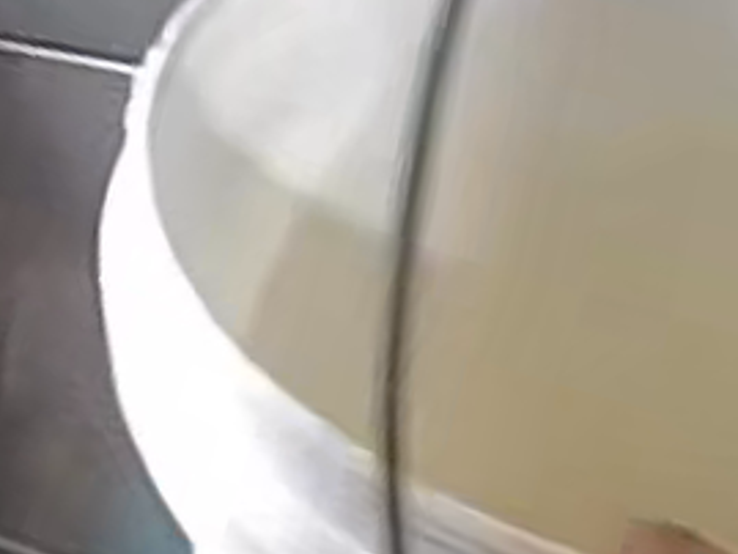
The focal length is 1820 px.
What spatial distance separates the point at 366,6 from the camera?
1.771 feet

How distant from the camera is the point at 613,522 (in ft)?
2.47

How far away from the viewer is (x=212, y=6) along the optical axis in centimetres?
48.2

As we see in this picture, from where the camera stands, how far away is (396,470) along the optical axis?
33.2cm

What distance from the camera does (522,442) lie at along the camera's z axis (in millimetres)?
741

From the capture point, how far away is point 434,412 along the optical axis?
2.392ft
